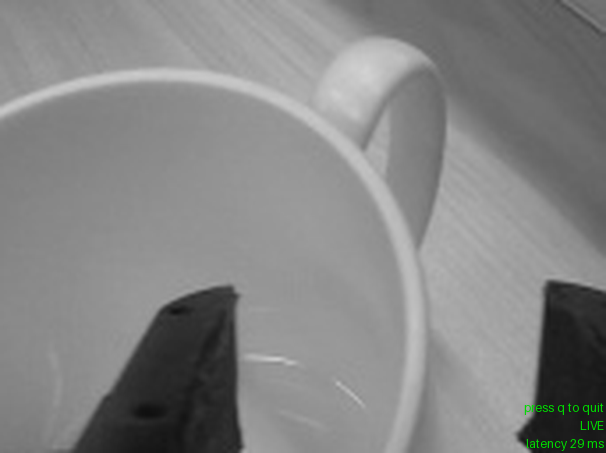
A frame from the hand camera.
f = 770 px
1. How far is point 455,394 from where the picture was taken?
about 6.7 inches
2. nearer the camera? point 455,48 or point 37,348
point 37,348
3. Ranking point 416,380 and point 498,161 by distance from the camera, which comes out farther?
point 498,161
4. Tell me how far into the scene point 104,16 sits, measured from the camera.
about 10.1 inches
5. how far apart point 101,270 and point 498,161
about 4.3 inches
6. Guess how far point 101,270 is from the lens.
about 5.4 inches
